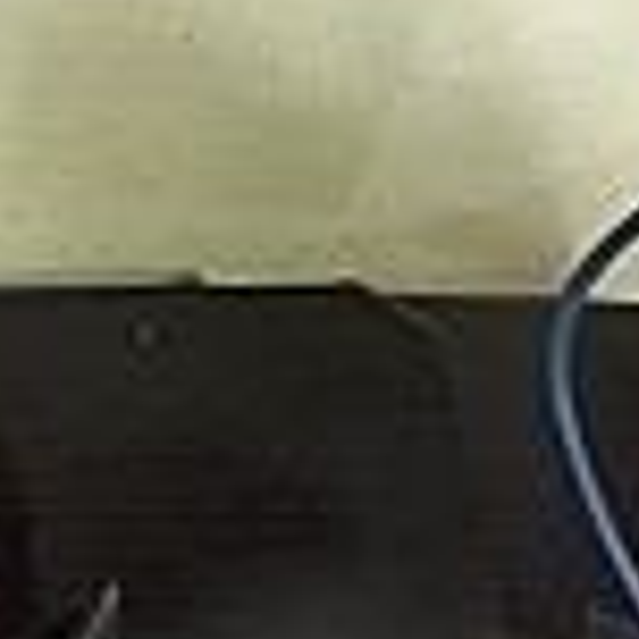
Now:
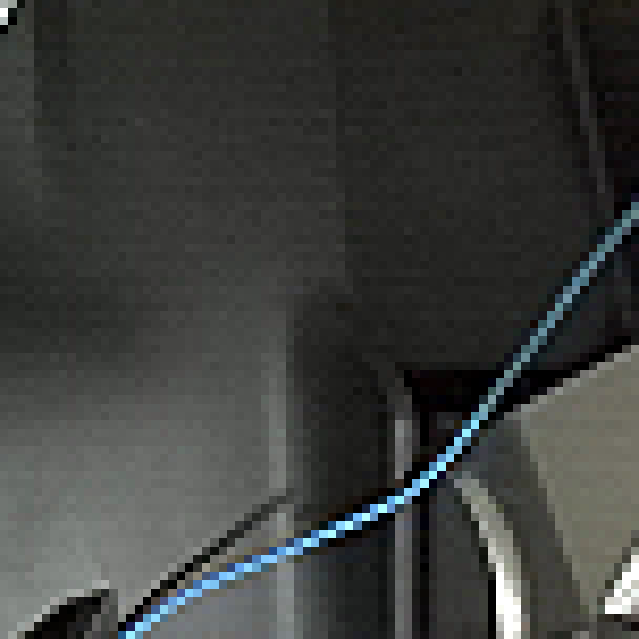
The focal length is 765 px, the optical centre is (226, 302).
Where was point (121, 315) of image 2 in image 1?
out of view
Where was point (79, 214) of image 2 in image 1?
out of view
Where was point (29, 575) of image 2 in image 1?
out of view
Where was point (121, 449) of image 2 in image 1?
out of view
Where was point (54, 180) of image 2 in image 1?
out of view
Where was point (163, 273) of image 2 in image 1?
out of view
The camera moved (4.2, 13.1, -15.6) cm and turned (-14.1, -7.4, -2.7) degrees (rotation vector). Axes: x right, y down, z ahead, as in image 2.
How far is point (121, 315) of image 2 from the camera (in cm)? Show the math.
Match in image 1: out of view, so can't triangulate
Estimated depth: about 32.3 cm
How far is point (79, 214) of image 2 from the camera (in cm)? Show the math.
Match in image 1: out of view, so can't triangulate
Estimated depth: about 32.4 cm
